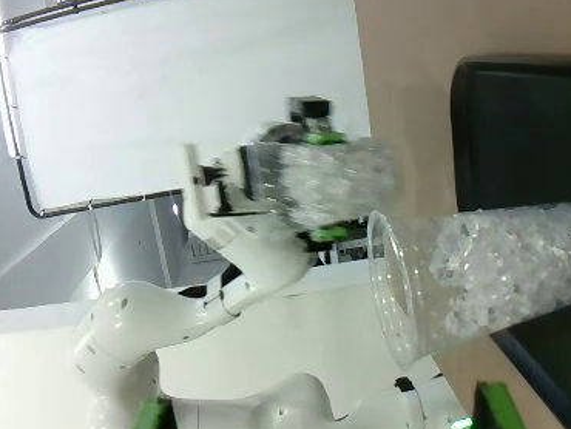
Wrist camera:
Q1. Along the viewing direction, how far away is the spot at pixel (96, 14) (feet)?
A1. The estimated depth of the spot at pixel (96, 14) from the camera is 7.5 feet.

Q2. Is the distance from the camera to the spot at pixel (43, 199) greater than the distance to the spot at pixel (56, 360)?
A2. Yes

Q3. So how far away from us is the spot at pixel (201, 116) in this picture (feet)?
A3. The picture puts the spot at pixel (201, 116) at a depth of 7.7 feet.

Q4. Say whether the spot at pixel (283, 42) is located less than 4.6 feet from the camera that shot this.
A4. No

